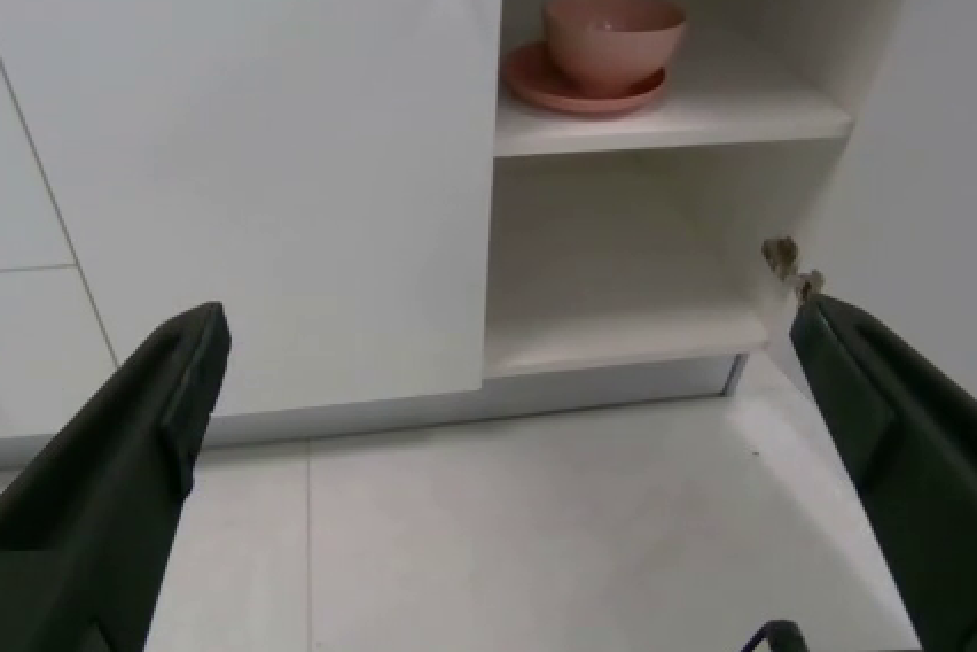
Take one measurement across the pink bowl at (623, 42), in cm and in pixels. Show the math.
Real span ≈ 12.7 cm
Edges: (546, 42), (680, 42)
Span in pixels = 680 - 546 = 134 px
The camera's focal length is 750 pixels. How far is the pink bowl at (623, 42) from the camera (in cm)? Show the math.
Distance from the camera = focal length * real span / span in pixels = 750 * 12.7 / 134 = 71.1 cm
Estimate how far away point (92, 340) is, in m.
0.732
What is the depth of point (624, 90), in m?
0.741
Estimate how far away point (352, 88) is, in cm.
62.3
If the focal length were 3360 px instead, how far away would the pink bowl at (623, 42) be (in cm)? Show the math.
Distance from the camera = focal length * real span / span in pixels = 3360 * 12.7 / 134 = 318.4 cm
